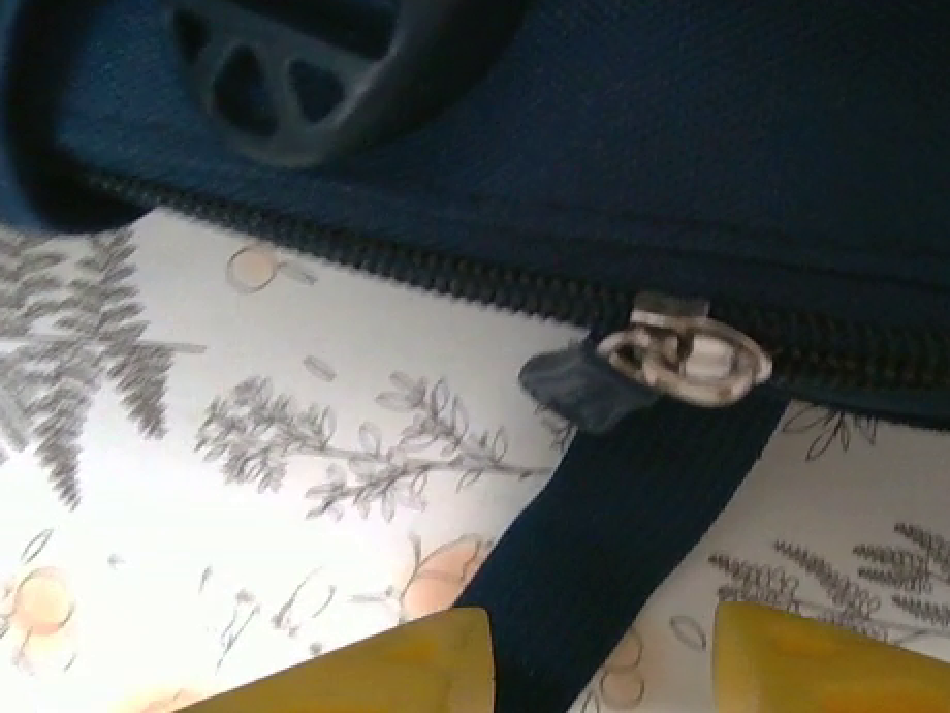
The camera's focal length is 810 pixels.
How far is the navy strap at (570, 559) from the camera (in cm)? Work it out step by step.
Real size ≈ 2.3 cm
Edges: (517, 518), (638, 610)
Apparent size = √((638 - 517)² + (610 - 518)²) = 152 px
Depth = focal length × real size / apparent size = 810 × 2.3 / 152 = 12.3 cm
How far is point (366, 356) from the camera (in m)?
0.14
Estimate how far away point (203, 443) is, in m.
0.14
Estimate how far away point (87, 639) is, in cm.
13.5
